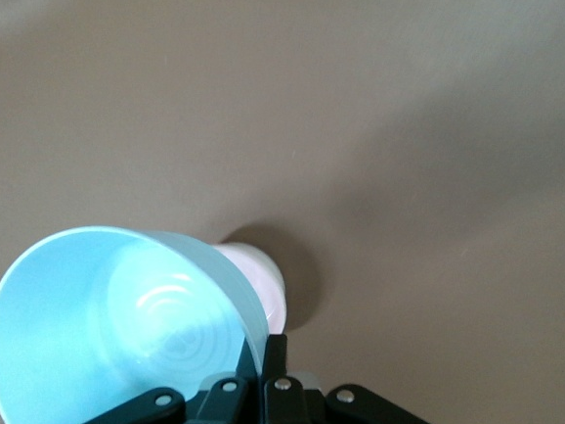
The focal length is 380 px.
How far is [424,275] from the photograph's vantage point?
0.348 m

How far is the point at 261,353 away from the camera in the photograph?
144 millimetres

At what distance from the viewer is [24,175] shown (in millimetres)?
429

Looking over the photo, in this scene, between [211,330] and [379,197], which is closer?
[211,330]

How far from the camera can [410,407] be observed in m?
0.375

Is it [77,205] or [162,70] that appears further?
[77,205]

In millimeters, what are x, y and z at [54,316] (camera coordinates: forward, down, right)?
(175, 48, -106)

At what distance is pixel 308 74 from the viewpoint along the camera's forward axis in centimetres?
33.6

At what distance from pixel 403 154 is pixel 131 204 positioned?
278 mm

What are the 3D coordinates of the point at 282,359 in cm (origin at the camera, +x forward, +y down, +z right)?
(13.7, 5.4, 0.0)

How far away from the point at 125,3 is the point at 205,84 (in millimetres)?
109

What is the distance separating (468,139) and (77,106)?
15.01 inches

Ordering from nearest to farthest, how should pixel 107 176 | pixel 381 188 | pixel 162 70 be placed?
1. pixel 381 188
2. pixel 162 70
3. pixel 107 176

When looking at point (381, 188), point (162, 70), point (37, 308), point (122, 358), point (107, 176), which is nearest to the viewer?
point (37, 308)

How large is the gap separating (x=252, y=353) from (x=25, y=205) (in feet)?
1.368

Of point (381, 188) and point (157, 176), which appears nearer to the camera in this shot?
point (381, 188)

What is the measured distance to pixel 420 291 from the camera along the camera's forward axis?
1.155 ft

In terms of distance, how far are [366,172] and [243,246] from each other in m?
0.137

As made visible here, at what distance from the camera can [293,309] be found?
15.14 inches

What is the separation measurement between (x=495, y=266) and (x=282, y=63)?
10.35 inches

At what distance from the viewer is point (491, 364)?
13.79 inches

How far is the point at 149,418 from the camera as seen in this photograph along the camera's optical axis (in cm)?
10.1

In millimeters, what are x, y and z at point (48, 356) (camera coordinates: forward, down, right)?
(172, 66, -106)
